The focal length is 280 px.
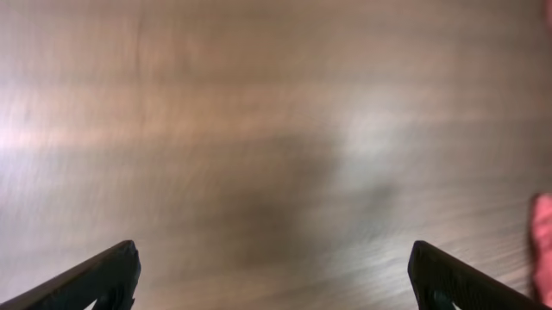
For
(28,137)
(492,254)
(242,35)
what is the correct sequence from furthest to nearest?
(492,254)
(242,35)
(28,137)

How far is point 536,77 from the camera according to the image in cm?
41.5

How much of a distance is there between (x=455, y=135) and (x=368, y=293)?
0.224 m

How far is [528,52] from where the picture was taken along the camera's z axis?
15.99 inches

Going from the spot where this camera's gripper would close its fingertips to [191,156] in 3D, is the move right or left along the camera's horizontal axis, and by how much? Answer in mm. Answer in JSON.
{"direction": "left", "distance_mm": 72}

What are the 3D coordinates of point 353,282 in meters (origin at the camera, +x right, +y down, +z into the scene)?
(0.084, 0.139, 0.305)

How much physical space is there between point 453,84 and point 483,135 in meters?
0.088

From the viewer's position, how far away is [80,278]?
0.068m

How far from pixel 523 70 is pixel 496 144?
0.400ft

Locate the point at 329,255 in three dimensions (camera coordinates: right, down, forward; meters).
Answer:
(0.056, 0.105, 0.293)

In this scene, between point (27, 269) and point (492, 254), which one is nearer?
point (27, 269)

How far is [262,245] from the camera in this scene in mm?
266

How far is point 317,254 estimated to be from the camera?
288 mm

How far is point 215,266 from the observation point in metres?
0.250

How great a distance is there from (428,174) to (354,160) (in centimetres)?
11.1

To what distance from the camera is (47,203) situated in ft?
0.672

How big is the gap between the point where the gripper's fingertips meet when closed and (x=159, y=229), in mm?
170

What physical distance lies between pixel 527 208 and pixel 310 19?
428mm

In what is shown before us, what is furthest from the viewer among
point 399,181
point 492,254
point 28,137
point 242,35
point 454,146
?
point 492,254

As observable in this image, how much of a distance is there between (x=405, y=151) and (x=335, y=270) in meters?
0.158

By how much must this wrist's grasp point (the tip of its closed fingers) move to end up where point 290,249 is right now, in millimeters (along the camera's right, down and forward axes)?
(14, 59, 181)

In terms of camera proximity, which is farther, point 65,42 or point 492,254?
point 492,254

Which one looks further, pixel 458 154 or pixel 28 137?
pixel 458 154

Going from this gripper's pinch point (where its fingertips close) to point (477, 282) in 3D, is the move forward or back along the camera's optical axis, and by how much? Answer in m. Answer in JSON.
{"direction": "back", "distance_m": 0.030}

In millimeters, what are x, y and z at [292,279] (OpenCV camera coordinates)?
(16, 124, 278)

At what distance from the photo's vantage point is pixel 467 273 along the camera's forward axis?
0.069 meters

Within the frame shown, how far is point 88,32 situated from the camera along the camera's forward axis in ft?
0.693
